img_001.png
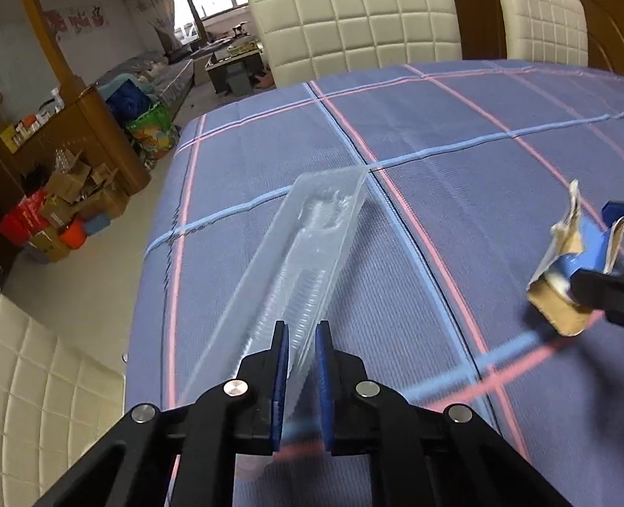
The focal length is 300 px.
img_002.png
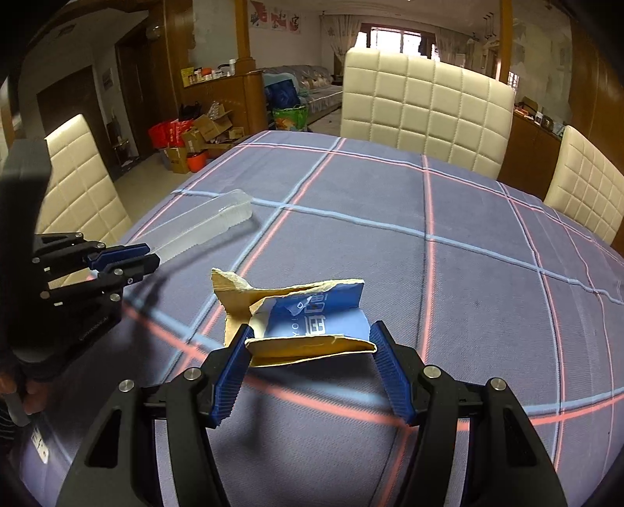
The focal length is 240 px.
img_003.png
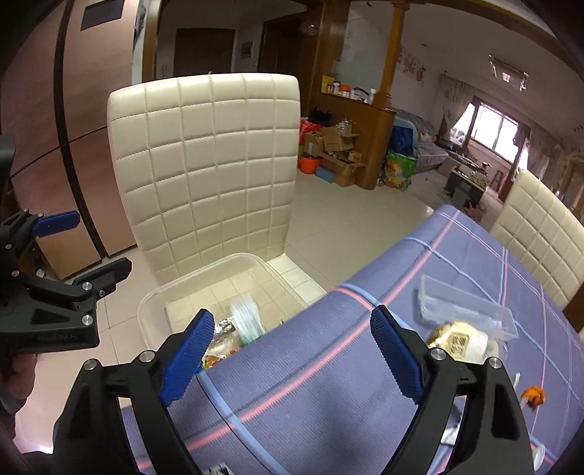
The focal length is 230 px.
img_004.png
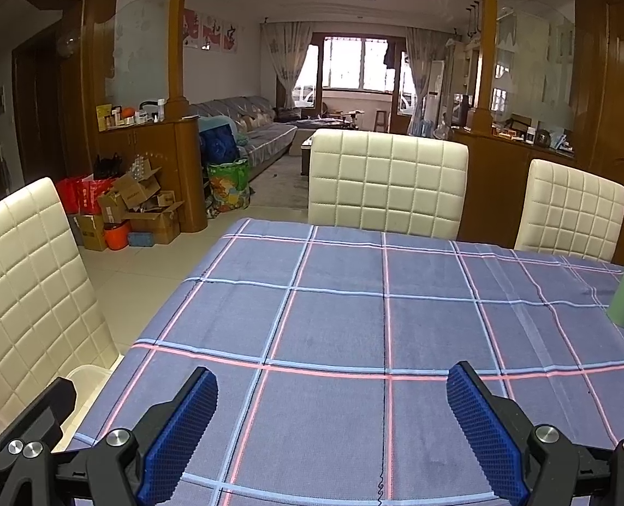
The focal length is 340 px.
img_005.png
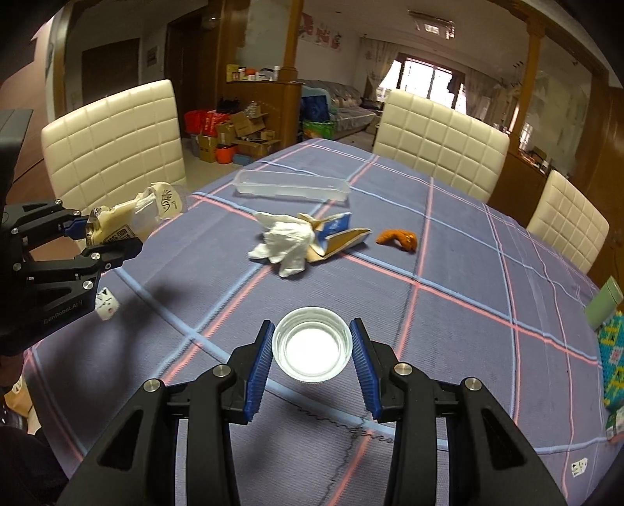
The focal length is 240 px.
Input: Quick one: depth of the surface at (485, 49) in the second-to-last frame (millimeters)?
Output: 1587
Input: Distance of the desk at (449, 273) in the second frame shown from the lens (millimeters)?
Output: 185
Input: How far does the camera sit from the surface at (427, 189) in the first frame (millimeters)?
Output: 193
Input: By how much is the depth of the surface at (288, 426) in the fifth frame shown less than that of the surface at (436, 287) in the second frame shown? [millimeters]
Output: 38
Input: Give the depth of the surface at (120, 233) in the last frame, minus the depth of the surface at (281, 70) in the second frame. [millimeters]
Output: -2764
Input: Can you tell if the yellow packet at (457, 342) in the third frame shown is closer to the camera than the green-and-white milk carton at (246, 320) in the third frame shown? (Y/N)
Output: Y.
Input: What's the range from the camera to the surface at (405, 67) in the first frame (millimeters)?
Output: 362
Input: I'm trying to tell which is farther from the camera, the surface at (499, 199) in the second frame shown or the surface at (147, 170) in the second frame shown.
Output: surface at (147, 170) in the second frame shown
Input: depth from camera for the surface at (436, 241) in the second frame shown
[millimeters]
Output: 212
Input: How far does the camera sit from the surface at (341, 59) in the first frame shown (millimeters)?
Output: 458
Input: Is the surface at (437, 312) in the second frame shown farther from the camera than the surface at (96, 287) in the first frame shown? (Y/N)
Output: N.
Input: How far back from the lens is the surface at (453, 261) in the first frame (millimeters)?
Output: 154
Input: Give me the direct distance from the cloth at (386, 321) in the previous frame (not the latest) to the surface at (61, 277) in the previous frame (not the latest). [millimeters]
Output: 660
